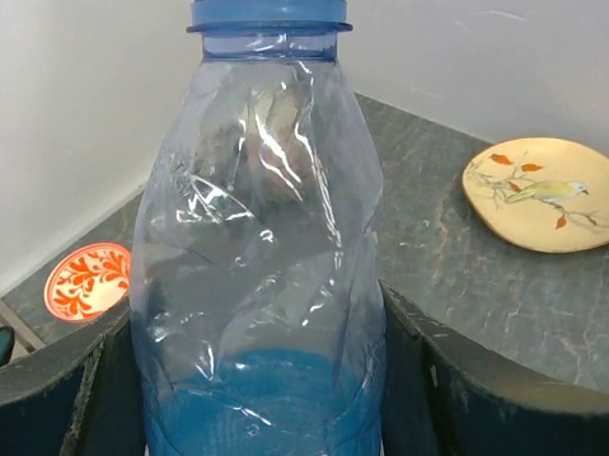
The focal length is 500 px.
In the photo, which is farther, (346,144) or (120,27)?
(120,27)

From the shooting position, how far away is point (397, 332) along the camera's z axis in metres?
0.115

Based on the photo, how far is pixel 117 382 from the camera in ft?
0.322

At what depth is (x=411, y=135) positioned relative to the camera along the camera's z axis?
782mm

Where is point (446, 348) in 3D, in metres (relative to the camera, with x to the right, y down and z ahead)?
(0.027, 0.023, 0.097)

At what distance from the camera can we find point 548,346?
21.10 inches

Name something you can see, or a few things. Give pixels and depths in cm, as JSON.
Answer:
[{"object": "red patterned saucer", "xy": [88, 281], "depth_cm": 62.7}, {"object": "blue bottle", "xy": [266, 243], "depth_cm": 9.3}, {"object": "bird-painted plate", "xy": [549, 192], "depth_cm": 66.3}]

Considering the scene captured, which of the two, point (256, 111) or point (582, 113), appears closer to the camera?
point (256, 111)

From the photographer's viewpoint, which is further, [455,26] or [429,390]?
[455,26]

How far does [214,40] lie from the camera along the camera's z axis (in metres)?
0.096

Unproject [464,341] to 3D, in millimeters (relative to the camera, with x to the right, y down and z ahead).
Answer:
(32, 23, 102)

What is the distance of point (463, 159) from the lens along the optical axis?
0.735 m

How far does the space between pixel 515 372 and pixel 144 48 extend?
729 millimetres

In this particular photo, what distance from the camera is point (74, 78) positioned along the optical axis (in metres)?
0.641

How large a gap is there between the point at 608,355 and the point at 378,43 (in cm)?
56.8

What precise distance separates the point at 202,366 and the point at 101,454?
0.079ft

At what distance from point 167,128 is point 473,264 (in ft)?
1.656

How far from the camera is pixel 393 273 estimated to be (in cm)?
61.7
